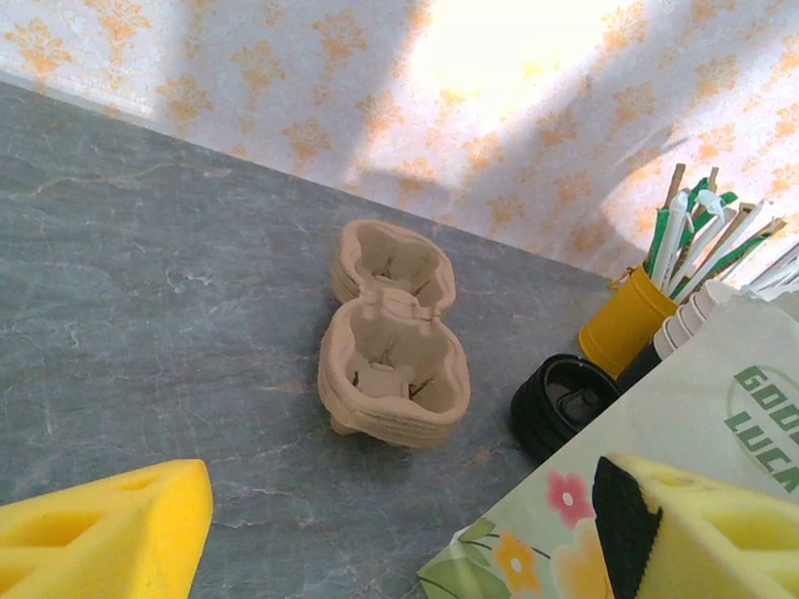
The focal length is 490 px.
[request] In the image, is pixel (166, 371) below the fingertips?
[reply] No.
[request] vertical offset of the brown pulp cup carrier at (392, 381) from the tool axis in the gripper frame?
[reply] It's 15.0 cm down.
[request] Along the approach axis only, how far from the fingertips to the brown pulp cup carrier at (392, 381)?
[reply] Estimated 24.7 cm.
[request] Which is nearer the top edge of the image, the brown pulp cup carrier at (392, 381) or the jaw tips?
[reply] The brown pulp cup carrier at (392, 381) is closer to the top edge than the jaw tips.
